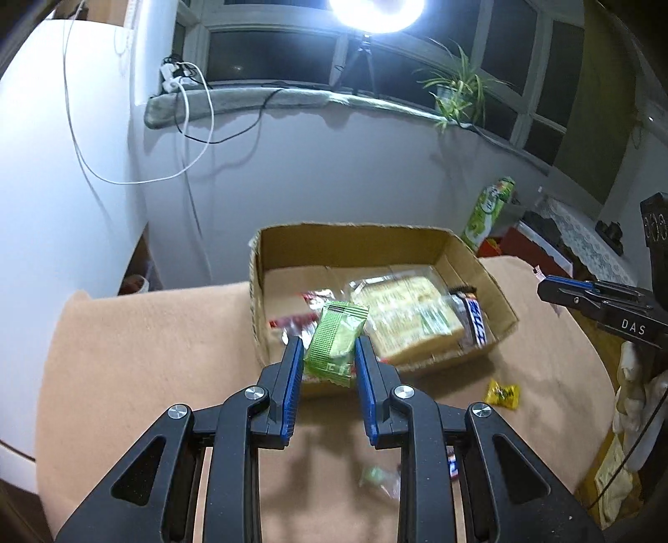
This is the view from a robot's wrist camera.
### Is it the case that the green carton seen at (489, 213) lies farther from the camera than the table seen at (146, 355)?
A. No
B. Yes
B

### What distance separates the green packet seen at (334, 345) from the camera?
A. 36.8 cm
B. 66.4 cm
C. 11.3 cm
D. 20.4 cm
C

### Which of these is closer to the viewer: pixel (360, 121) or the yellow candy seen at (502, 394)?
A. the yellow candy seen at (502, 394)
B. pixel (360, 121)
A

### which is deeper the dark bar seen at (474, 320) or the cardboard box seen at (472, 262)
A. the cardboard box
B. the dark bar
A

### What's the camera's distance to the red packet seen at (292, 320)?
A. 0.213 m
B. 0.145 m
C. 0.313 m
A

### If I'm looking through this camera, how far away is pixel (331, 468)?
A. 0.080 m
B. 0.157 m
B

